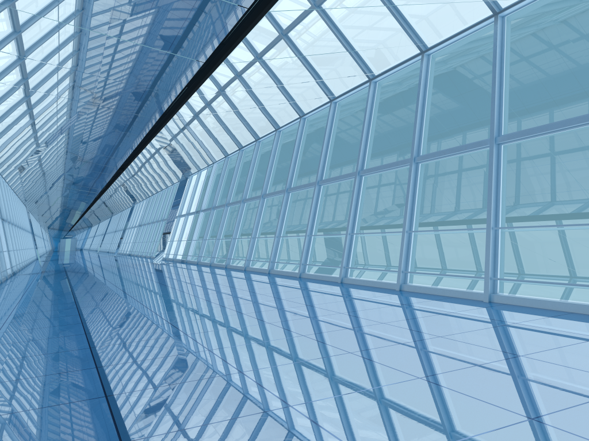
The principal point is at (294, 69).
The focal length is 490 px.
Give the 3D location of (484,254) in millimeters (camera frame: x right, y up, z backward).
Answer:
(17843, -17509, -45847)

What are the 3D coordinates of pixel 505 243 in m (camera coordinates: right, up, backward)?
(20.54, -17.01, -47.32)

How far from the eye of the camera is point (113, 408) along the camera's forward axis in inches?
126

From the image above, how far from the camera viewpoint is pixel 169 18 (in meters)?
6.19

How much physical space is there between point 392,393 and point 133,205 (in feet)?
136

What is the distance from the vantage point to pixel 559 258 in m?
48.8

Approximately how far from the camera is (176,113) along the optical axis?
10.4 meters

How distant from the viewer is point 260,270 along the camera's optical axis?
1403 centimetres

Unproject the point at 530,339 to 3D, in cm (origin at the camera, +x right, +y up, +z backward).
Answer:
(213, -245, -440)

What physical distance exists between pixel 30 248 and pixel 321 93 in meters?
15.6

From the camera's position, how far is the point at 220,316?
6.67 meters

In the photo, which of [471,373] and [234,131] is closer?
[471,373]

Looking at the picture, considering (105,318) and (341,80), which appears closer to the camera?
(105,318)

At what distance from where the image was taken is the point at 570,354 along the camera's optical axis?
12.6 ft

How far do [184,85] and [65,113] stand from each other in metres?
4.44

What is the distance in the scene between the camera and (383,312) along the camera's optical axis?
6217 millimetres

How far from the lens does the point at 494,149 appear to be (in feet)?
24.4

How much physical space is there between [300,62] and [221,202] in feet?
98.3

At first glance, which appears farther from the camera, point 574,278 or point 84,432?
point 574,278

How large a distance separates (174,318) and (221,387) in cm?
357

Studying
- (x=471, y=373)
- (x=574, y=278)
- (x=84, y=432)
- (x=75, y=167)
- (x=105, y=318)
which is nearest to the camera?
(x=84, y=432)

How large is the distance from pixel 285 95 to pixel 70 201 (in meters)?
27.1

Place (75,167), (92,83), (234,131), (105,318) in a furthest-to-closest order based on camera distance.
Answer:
(75,167) > (234,131) > (92,83) > (105,318)
